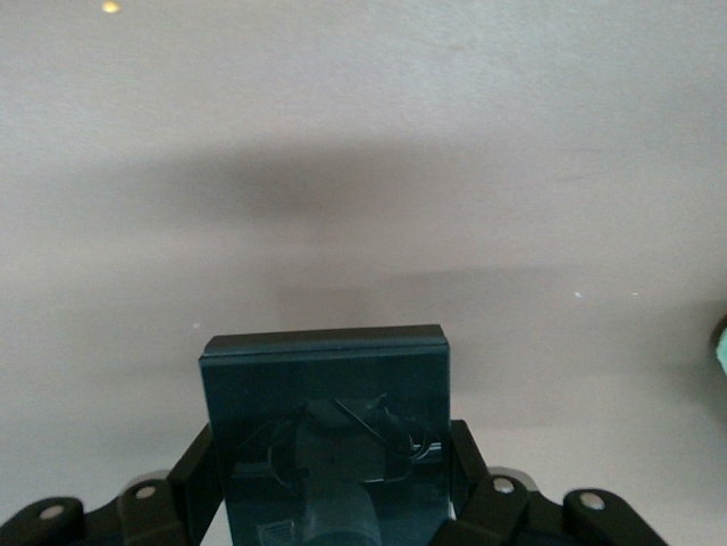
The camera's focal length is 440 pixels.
[request] The spot at pixel (341, 456) vs the spot at pixel (111, 26), which is nearer the lens?
[reply] spot at pixel (341, 456)
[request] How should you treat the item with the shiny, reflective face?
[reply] Avoid knocking or scraping it, since its smooth, glossy face could get scratched.
[request] Could you estimate how far the spot at pixel (693, 189) is from the camera? Give it in inches.
[reply] 7.0
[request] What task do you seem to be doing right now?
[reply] I can't tell for certain, but my gripper is over a mostly bare, pale surface, with a dark glossy panel between its black arms.
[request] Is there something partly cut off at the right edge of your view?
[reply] Yes, a small part of a teal and dark object shows at the right edge.
[request] Distance from camera: which is greater, the spot at pixel (391, 278) or the spot at (326, 377)?
[reply] spot at pixel (391, 278)
